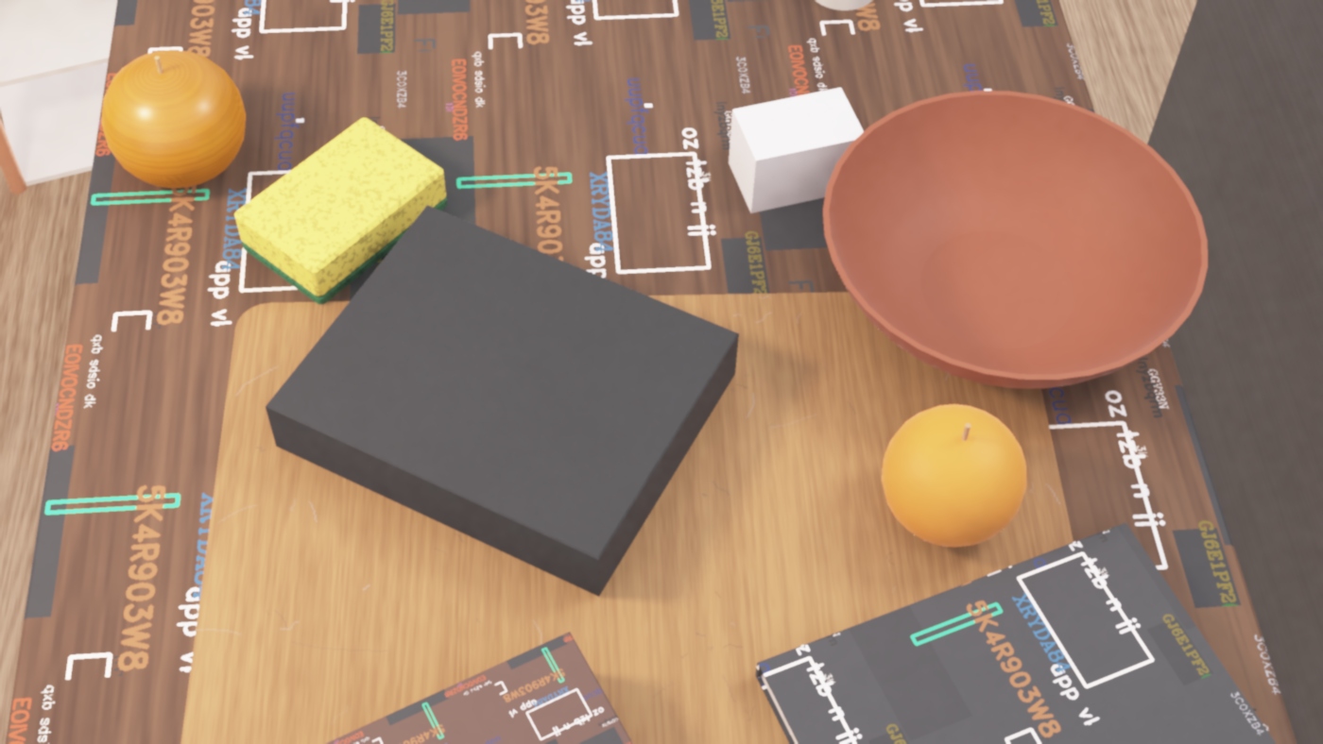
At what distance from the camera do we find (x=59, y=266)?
1806mm

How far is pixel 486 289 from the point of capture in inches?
33.71

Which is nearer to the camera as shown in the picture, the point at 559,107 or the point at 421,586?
the point at 421,586

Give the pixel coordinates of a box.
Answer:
(506, 396)

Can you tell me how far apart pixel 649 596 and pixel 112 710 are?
0.783ft

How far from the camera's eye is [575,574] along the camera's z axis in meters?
0.789

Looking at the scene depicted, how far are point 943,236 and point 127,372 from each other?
422mm

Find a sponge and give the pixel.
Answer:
(340, 210)

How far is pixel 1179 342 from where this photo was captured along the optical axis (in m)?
1.718

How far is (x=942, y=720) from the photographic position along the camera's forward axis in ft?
2.453

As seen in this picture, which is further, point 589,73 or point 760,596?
point 589,73

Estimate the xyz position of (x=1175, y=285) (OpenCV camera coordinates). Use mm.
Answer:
(253, -43, 866)

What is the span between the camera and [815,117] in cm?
92.3

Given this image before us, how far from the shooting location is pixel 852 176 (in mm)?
897

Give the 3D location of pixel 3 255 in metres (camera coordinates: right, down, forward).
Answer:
(-0.680, -0.121, 1.813)

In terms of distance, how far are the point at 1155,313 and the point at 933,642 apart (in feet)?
0.703

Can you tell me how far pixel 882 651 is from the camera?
76.7 centimetres

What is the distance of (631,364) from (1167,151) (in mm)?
1051
